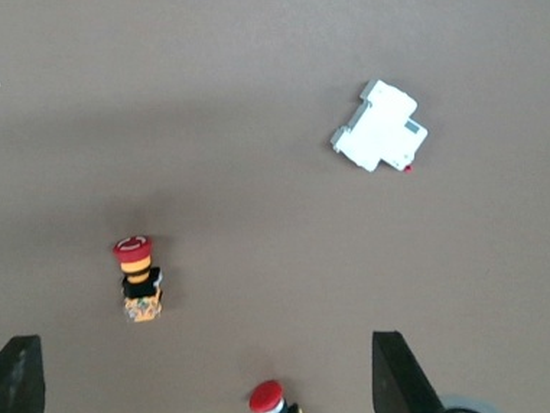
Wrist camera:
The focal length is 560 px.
Depth aside, aligning with the white moulded breaker located at (380, 133) needs a move of 14.0 cm to the right and 2.4 cm up.
To line the gripper up with the red-capped button located at (267, 393), it needs to move 3.8 cm to the right.
Counting only the direction the gripper points, the red-capped button located at (267, 393) is ahead of the jaw tips by 37.6 cm.
